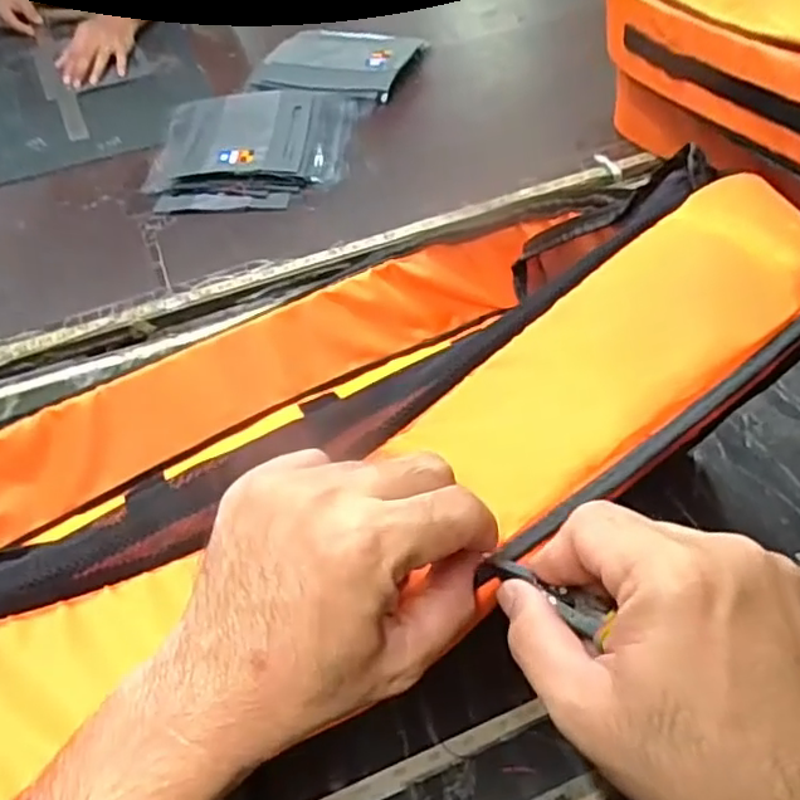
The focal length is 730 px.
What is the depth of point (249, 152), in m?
1.010
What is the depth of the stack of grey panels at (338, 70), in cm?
117.3
